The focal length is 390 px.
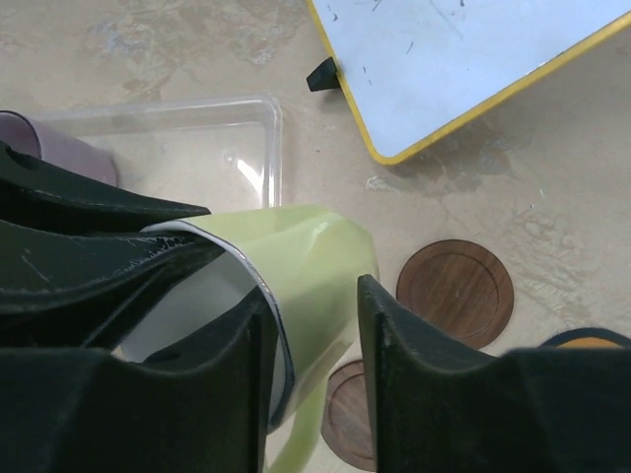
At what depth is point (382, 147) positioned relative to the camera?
302mm

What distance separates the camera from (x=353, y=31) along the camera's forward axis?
0.301m

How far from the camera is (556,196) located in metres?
0.303

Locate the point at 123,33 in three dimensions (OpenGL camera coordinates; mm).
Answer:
(-203, 214, -391)

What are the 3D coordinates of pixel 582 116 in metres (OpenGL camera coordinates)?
(0.206, 0.099, -0.303)

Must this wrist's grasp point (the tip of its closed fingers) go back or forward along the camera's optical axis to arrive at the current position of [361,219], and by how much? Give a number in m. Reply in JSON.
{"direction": "forward", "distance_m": 0.182}

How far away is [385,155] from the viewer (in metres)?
0.301

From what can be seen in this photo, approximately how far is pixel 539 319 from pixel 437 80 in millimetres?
197

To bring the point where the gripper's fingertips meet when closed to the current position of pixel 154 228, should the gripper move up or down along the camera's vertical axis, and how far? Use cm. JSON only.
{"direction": "up", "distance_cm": 2.0}

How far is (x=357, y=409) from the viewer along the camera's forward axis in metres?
0.318

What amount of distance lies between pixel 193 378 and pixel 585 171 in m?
0.341

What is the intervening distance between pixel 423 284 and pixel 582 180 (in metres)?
0.147

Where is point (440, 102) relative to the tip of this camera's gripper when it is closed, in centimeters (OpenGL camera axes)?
(8.3, 11.2, -11.7)

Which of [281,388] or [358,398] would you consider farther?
[358,398]

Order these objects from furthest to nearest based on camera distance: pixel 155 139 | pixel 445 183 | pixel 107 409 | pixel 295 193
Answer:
pixel 155 139, pixel 295 193, pixel 445 183, pixel 107 409

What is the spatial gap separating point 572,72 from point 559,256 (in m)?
0.148

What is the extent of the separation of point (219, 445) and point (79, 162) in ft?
1.119

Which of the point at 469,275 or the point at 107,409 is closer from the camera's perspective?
the point at 107,409

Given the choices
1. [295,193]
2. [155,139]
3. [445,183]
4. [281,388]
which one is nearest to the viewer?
[281,388]

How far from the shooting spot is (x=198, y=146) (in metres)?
0.366

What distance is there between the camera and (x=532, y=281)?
30.2 cm

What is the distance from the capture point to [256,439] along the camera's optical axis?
9.9 cm

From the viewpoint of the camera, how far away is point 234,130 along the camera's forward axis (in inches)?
14.15

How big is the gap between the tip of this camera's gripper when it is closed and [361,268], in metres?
0.027

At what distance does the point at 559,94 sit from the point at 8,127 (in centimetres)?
44.9

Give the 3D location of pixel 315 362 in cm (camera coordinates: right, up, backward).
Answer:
(-0.2, -4.0, -12.9)

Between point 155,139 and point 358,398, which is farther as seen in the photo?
point 155,139
